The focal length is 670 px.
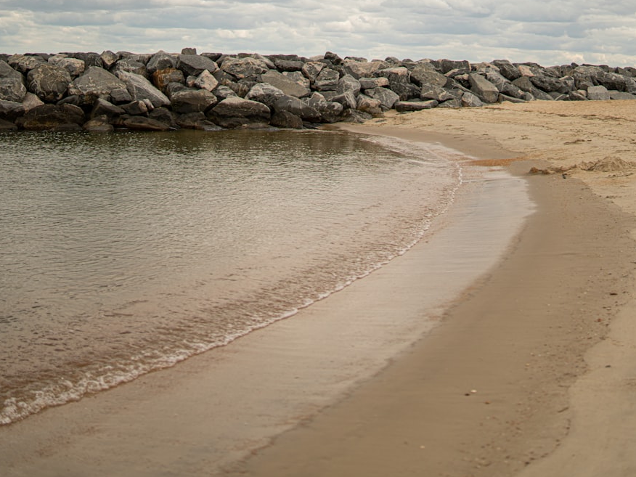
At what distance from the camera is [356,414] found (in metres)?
4.01

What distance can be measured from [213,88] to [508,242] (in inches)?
930

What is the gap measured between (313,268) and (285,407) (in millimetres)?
3458

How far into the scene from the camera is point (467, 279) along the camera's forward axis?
22.0 ft

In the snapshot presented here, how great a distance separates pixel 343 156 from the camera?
61.6 feet

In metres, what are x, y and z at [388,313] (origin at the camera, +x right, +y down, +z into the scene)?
(0.62, 0.67, 5.94)

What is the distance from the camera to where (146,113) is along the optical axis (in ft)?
89.1

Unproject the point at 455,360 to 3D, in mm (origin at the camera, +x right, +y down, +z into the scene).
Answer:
(967, 857, 4684)

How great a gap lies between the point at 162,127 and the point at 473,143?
12.5 metres

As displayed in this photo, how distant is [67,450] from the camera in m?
3.79

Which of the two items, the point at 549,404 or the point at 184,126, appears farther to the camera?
the point at 184,126

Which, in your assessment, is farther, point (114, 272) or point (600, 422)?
point (114, 272)

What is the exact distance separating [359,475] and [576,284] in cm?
358

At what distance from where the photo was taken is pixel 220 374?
4.83m

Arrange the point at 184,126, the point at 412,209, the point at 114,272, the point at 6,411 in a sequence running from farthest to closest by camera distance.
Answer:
the point at 184,126 > the point at 412,209 > the point at 114,272 > the point at 6,411

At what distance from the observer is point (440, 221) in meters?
9.88

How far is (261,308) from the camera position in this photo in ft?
20.7

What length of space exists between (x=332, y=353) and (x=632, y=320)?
227 cm

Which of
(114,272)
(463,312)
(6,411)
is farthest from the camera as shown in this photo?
(114,272)

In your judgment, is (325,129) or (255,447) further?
(325,129)

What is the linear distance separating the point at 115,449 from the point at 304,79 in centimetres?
2966

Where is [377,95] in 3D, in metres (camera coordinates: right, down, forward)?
(2.86, -6.83, 31.85)

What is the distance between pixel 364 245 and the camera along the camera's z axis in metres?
8.63
